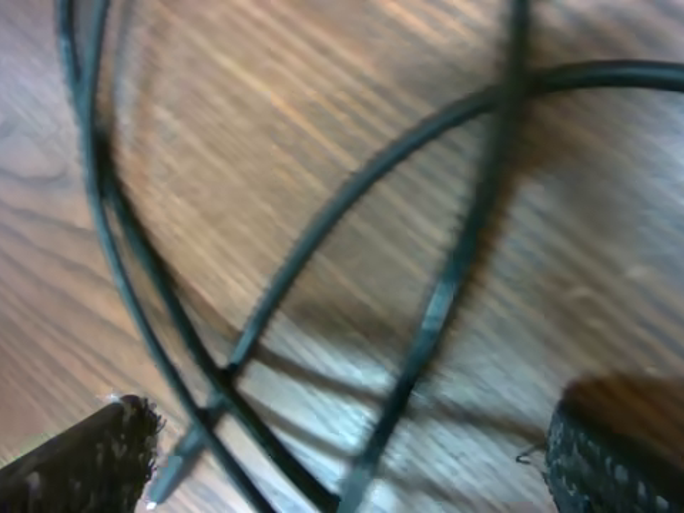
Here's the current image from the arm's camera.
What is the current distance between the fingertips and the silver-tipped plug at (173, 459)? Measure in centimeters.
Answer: About 8.8 centimeters
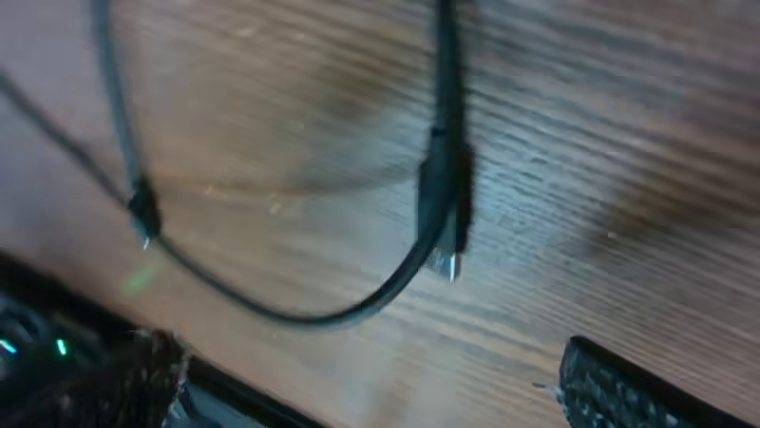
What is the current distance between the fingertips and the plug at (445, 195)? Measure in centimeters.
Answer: About 4.6 centimeters
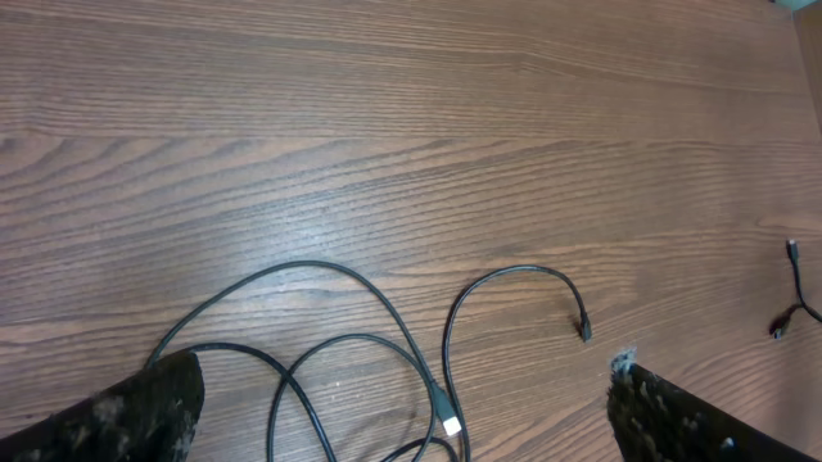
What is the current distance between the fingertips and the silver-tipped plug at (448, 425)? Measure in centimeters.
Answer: About 30.3 centimeters
